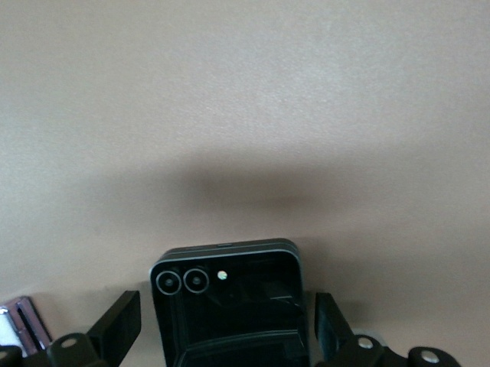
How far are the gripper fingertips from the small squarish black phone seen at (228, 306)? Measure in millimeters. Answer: 27
